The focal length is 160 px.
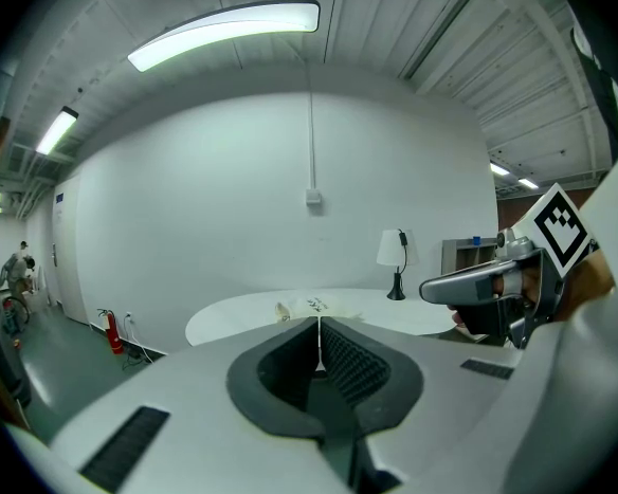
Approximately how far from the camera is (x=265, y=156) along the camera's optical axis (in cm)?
93.0

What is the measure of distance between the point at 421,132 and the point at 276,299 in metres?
1.638

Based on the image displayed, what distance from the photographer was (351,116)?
924 mm

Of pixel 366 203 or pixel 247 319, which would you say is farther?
pixel 366 203

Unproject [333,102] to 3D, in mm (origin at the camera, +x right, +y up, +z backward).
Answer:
(170, 1066, -910)

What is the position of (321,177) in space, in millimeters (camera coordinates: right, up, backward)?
(74, 442, -951)

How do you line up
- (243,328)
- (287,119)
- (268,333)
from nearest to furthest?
(268,333) < (243,328) < (287,119)

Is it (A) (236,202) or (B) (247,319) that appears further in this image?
(A) (236,202)

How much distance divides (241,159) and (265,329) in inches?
44.22

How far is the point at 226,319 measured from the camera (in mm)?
627

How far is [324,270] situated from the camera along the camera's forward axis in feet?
3.262

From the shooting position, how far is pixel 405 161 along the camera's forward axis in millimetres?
959

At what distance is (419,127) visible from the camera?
94.0 centimetres

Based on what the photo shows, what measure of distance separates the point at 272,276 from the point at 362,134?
1.145m

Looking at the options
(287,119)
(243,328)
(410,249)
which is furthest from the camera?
(287,119)

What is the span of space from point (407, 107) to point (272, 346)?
1.712m

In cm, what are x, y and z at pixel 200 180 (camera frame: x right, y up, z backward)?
(-74.1, 44.4, -92.4)

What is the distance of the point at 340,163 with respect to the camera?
948 millimetres

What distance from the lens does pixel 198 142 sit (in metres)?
0.899

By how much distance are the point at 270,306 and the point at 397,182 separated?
3.675 ft

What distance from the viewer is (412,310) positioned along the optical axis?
23.93 inches

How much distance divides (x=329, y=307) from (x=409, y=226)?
81.8 centimetres

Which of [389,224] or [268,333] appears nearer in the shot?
[268,333]
